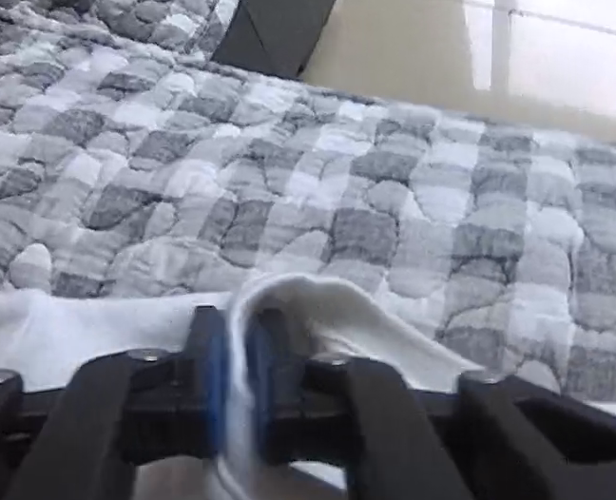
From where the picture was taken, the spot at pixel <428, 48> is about 69 centimeters away.
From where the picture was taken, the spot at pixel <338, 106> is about 24 centimeters away.
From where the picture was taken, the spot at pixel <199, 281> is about 18 centimeters away.
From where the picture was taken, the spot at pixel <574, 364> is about 16 centimeters away.
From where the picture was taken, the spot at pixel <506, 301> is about 17 centimeters away.
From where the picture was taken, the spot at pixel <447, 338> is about 16 centimeters away.
